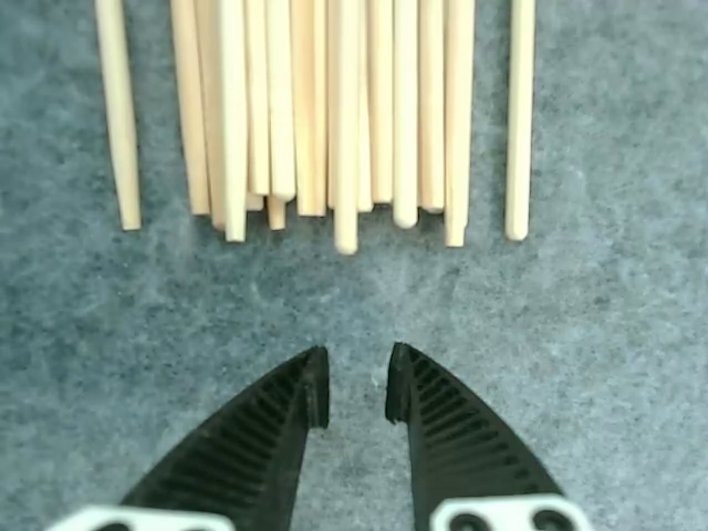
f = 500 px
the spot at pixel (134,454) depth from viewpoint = 0.124 m
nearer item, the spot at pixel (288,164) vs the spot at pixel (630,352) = the spot at pixel (288,164)
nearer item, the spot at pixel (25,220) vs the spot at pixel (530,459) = the spot at pixel (530,459)
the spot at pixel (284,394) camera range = 0.104 m
